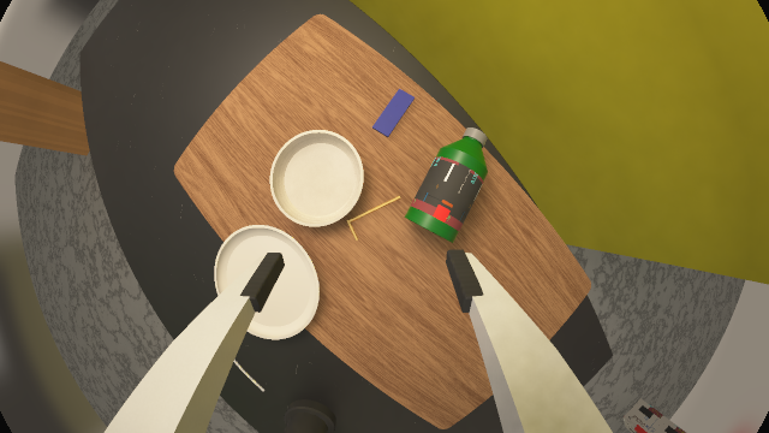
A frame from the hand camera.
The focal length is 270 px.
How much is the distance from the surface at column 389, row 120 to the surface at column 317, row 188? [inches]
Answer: 5.3
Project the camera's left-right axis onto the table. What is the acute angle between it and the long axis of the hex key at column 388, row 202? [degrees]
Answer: 26
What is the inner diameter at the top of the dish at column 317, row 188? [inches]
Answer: 4.7
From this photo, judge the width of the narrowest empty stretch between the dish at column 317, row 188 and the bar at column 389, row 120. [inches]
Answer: 1.6
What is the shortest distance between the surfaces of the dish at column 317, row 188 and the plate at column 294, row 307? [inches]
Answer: 0.8
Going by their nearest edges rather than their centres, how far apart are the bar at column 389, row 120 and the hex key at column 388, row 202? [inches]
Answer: 3.2
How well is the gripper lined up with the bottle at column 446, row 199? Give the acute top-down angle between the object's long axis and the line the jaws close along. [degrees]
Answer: 61
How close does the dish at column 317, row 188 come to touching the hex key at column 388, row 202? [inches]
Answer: 0.4
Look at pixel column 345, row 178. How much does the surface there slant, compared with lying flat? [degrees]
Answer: 0
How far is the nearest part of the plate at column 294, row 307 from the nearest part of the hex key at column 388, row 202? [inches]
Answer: 2.5
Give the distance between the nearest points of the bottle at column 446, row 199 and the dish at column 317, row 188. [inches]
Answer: 2.4
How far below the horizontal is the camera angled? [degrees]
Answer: 89
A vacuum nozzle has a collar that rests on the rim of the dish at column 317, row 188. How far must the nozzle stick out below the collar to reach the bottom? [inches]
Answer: 0.8
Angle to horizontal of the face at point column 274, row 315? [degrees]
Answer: 0
